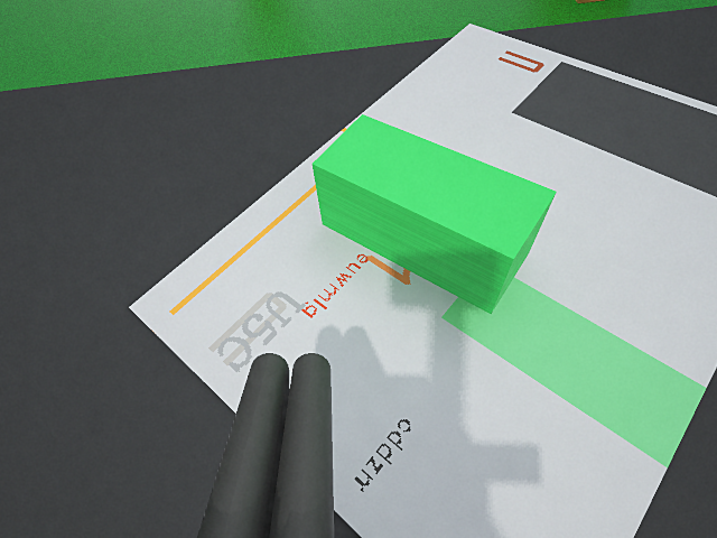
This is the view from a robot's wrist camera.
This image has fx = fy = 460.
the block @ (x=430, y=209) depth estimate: 20.9cm
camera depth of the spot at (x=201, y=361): 22.4cm
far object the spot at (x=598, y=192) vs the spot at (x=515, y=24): the spot at (x=515, y=24)
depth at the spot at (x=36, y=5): 203.4cm
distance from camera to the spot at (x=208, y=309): 24.0cm
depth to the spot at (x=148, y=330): 23.7cm
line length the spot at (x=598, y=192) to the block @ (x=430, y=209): 12.4cm
